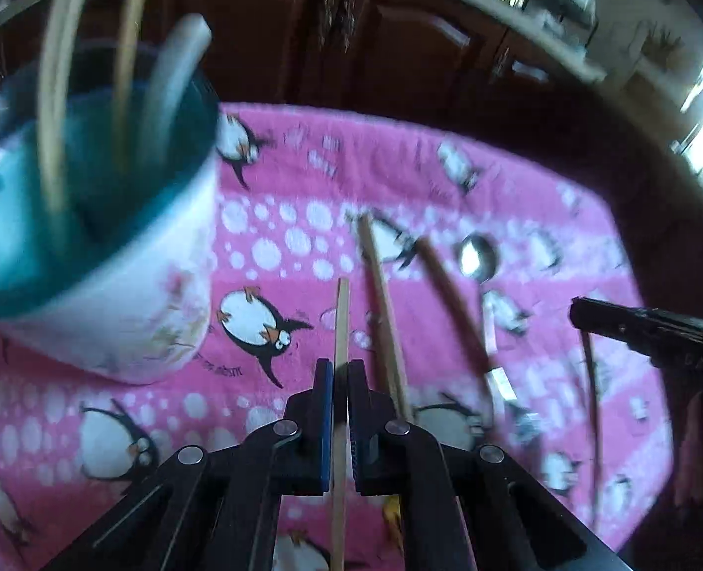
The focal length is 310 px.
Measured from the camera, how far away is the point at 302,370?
0.162m

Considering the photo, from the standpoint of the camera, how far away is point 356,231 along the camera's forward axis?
22.5 centimetres

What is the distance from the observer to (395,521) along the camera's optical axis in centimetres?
12.6

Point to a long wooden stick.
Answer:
[381, 295]

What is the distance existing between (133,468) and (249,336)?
10.2 centimetres

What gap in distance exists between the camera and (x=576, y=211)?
0.312m

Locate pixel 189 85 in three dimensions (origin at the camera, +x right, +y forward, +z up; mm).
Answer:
(-58, 84, 75)

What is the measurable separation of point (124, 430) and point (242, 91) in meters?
0.676

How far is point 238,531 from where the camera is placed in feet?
0.135

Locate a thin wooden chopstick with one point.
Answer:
(342, 315)

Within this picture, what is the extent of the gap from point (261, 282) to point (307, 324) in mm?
39

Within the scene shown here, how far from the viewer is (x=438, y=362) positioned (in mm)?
187

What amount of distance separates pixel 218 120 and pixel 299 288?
119 mm

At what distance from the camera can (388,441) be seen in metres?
0.074

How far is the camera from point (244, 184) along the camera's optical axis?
204 mm

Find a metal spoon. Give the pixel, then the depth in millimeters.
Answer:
(478, 263), 243 millimeters

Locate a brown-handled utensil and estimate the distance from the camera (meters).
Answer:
(451, 295), 0.215 meters

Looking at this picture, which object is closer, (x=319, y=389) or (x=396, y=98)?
(x=319, y=389)

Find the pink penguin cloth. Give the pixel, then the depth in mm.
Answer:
(292, 231), 208 mm

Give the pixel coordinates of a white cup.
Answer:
(94, 271)

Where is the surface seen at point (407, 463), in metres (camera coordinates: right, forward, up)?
(0.014, 0.065, -0.044)

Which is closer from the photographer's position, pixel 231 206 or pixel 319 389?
pixel 319 389
